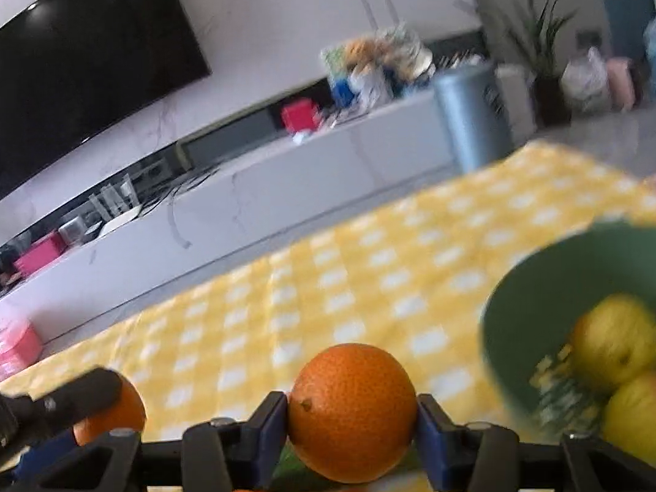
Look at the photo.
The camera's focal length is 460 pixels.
### Which sits in front relative to the camera, the dimpled round orange located at <353, 413> or the yellow-and-white checked cloth located at <359, 275>? Reply in plain English.
It looks like the dimpled round orange is nearer.

### Wider than 0.6in? I mean the dimpled round orange located at <353, 413>. Write 1 for yes and 0 for no.
1

### How far is the dimpled round orange located at <353, 413> from the yellow-and-white checked cloth located at <359, 275>? Reply in plain English.
Best guess: 15.4in.

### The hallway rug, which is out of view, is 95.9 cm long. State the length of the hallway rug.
95.9 cm

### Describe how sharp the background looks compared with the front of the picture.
Blurrier than the front

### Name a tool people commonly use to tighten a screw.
A screwdriver

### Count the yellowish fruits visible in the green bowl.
Two yellowish fruits are visible in the green bowl.

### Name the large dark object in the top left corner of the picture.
It is a flat-screen television on the wall.

